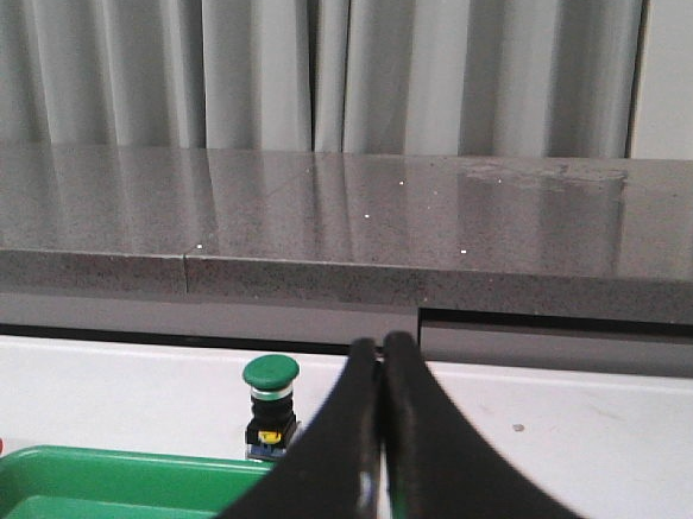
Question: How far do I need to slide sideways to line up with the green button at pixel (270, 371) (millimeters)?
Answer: 77 left

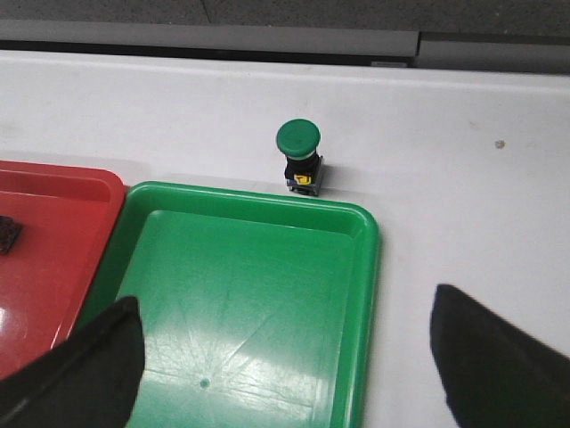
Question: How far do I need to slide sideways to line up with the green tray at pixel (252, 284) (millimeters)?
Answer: 32 left

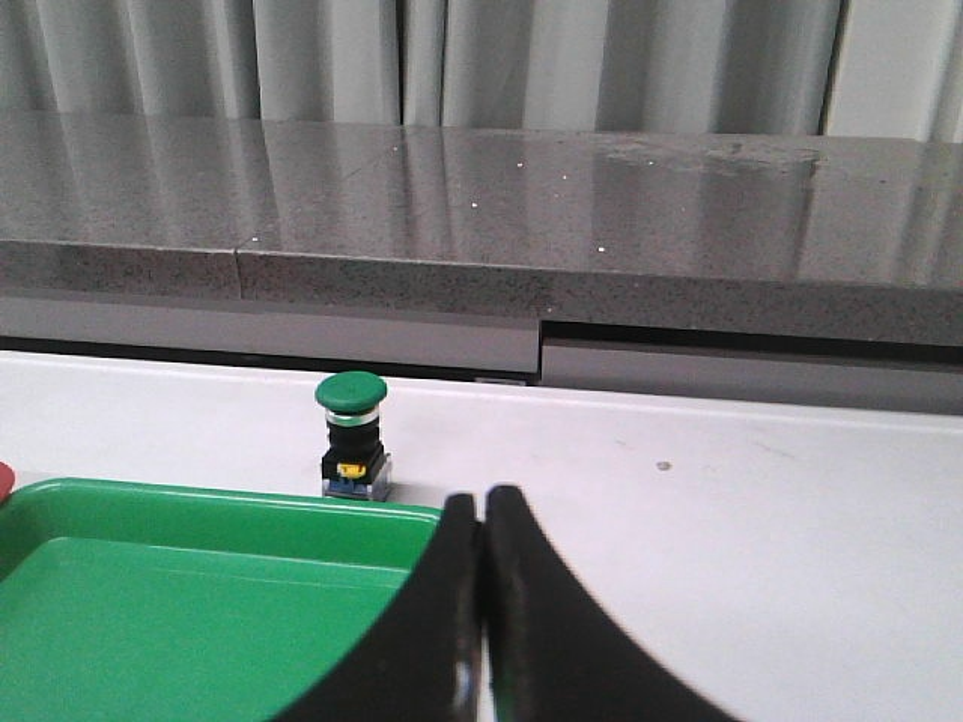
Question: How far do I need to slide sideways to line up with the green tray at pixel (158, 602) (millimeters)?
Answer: 156 left

